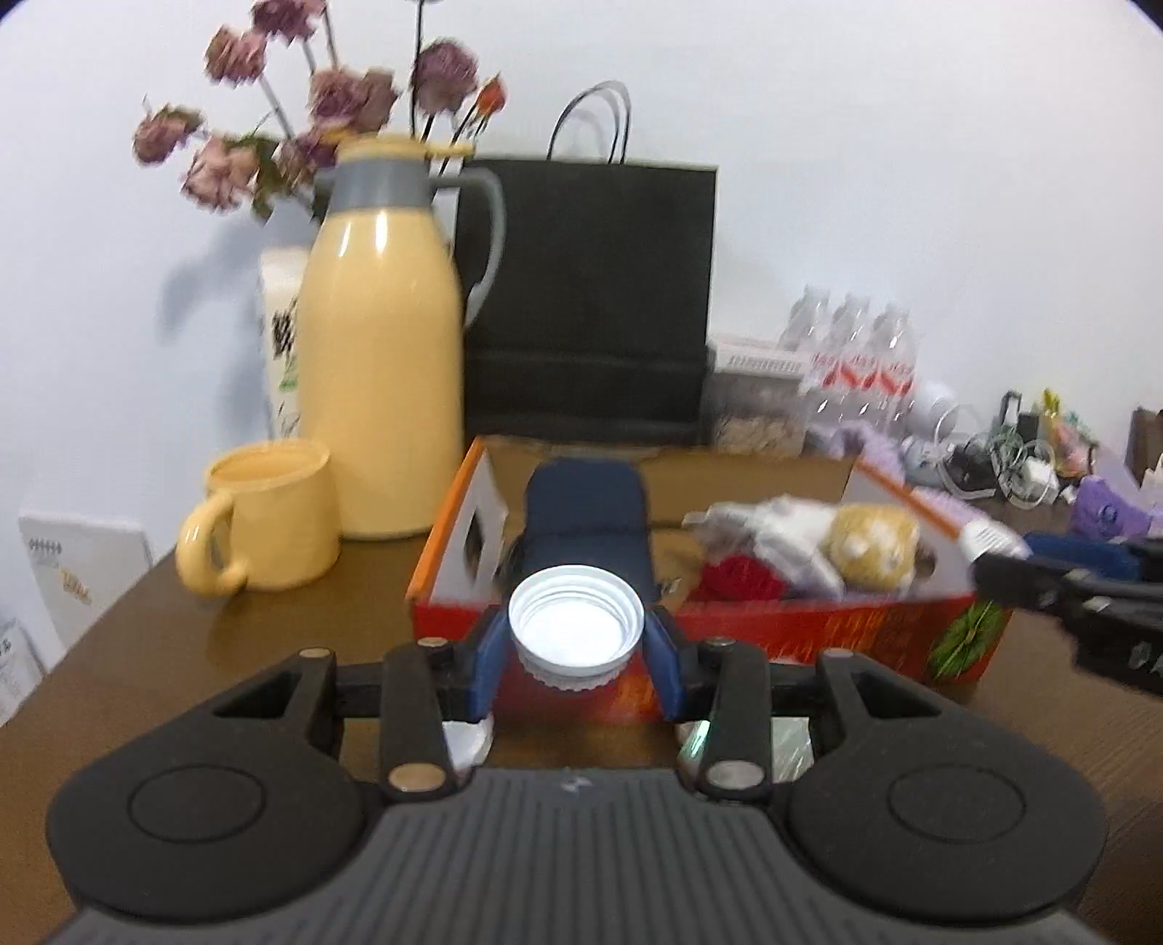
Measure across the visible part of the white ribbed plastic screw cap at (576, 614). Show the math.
Physical size: about 3.3 cm
Edges: (566, 565), (591, 689)
Apparent size = sqrt((591 - 566)^2 + (689 - 565)^2) = 126 px
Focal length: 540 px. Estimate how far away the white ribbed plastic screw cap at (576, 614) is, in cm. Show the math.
Distance = focal length * physical size / apparent size = 540 * 3.3 / 126 = 14.1 cm
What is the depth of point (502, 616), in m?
0.128
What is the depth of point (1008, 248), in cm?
58.2
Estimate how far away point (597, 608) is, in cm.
13.8
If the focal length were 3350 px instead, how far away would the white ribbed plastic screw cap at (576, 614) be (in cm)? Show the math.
Distance = focal length * physical size / apparent size = 3350 * 3.3 / 126 = 87.7 cm
